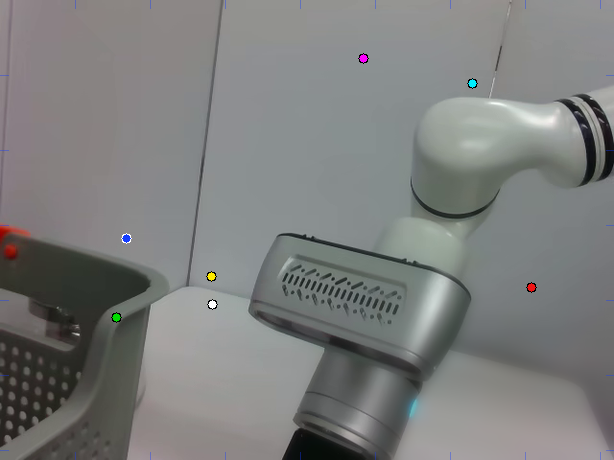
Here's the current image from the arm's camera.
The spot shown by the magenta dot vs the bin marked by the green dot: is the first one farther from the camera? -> Yes
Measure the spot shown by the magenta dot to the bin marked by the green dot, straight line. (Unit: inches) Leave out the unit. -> 25.1
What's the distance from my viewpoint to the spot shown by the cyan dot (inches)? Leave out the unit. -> 30.8
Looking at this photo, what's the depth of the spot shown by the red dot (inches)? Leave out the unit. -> 31.7
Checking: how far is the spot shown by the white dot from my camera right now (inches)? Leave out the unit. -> 33.6
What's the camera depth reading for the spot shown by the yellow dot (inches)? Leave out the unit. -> 35.7
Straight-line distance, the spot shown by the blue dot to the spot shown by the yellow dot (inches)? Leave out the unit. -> 8.3
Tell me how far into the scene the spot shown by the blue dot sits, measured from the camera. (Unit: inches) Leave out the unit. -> 28.4
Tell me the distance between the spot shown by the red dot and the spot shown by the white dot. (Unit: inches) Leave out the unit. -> 17.7
